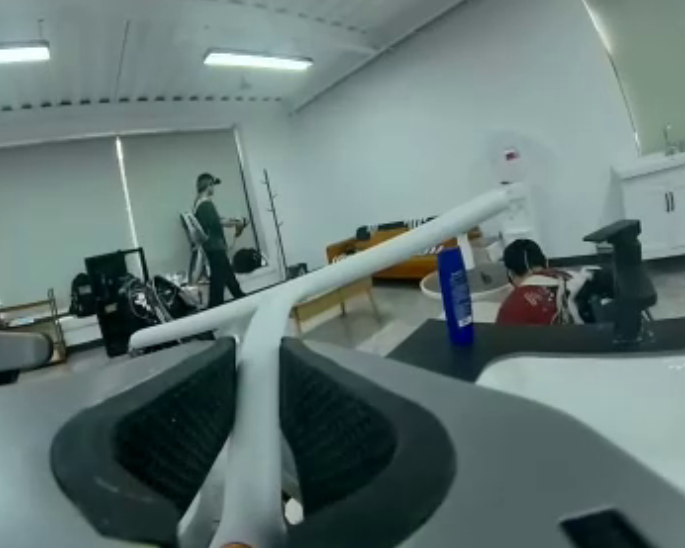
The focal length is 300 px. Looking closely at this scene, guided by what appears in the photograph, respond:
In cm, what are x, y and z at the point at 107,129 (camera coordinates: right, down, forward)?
(-281.2, -166.3, 258.1)

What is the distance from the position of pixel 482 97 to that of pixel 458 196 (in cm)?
106.1

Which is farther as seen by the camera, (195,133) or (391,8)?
(195,133)

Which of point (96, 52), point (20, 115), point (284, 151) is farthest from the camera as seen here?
point (284, 151)

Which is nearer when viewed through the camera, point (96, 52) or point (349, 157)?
point (96, 52)

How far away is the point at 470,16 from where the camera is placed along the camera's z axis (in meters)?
2.338

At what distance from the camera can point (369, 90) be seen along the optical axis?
3.428 m

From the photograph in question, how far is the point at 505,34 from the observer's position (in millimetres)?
2239

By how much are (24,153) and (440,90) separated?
16.208 ft

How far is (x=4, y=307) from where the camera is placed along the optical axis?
6.496ft

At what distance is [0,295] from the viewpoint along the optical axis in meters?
2.064

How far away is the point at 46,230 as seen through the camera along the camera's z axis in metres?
2.371

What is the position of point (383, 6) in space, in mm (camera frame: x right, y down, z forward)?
(594, -2618, 2336)

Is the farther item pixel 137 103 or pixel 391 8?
pixel 137 103

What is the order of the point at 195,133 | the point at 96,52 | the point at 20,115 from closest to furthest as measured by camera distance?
1. the point at 96,52
2. the point at 20,115
3. the point at 195,133

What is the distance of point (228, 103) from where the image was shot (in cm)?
365.7

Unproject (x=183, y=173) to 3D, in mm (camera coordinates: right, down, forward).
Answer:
(-2131, -1315, 3474)

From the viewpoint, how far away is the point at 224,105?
142.19 inches

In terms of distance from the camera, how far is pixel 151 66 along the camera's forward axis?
212.7 centimetres

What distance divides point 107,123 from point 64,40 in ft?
4.908

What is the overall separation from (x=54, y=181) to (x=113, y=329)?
1.973m

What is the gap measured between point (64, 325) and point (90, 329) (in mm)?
298

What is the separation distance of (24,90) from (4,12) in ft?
4.278
